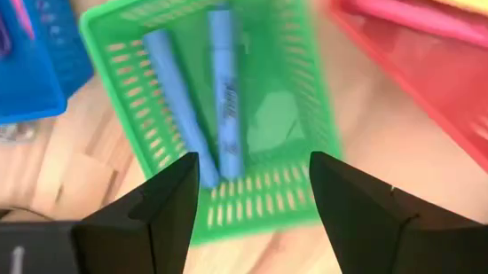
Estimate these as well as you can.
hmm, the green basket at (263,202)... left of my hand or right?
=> Confirmed: right.
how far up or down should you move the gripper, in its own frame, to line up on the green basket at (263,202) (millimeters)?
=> The gripper should go 63 mm down.
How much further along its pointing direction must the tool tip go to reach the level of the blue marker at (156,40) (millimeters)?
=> Around 96 mm to go.
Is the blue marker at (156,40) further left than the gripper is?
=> Yes
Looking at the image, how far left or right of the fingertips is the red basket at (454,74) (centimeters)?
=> Around 13.8 cm to the right.
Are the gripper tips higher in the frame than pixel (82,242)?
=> Yes.
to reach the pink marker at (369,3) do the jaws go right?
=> Yes
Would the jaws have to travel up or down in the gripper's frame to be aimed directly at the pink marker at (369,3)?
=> For pointing at the pink marker at (369,3), the required vertical shift in the end effector's frame is up.
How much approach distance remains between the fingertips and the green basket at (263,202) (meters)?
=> Approximately 0.063 m.
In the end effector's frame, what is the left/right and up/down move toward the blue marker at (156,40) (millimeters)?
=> It's 59 mm to the left and 38 mm up in the gripper's frame.
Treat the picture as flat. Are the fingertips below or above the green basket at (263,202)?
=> The fingertips appear above the green basket at (263,202) in the picture.
